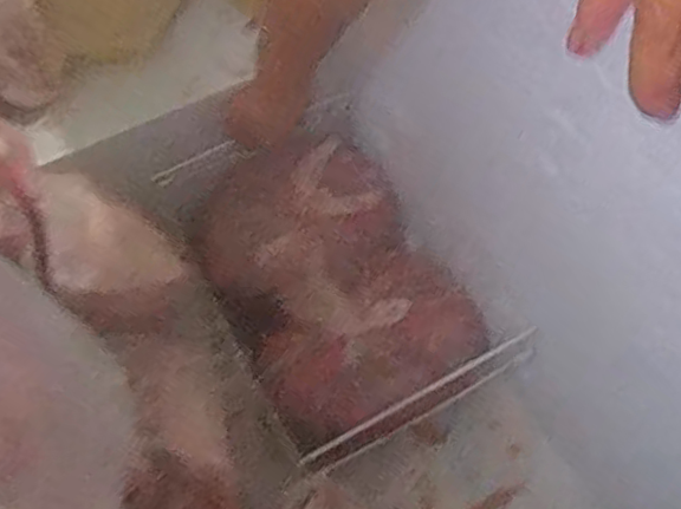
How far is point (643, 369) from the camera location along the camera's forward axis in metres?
0.524

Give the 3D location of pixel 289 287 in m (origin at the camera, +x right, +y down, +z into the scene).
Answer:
(-0.052, 0.034, 0.699)

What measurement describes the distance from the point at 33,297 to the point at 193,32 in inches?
19.44

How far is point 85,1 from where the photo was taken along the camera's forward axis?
623 millimetres

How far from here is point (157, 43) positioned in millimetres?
703

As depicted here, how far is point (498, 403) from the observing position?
714 millimetres

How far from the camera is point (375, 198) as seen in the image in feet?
2.432

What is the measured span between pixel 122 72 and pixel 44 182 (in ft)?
0.539

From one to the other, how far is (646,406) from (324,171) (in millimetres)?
384

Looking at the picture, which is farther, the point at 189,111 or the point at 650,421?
the point at 189,111

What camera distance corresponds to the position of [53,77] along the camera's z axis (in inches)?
25.29

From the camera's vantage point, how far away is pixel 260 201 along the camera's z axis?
722 mm

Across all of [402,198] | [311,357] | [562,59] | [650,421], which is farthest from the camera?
[402,198]

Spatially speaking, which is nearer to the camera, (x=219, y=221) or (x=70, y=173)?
(x=70, y=173)

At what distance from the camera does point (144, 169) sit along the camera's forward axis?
67.0cm

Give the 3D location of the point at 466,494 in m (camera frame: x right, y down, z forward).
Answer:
(0.127, 0.242, 0.692)

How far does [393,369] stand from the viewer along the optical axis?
2.147ft

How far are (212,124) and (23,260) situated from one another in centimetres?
32.3

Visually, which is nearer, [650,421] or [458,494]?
[650,421]

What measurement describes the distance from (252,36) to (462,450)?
0.490 meters

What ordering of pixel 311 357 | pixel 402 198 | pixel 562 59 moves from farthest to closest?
pixel 402 198 > pixel 311 357 > pixel 562 59

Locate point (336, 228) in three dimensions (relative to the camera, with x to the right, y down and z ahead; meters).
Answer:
(-0.004, -0.027, 0.728)

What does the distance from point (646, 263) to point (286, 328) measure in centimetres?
34.6
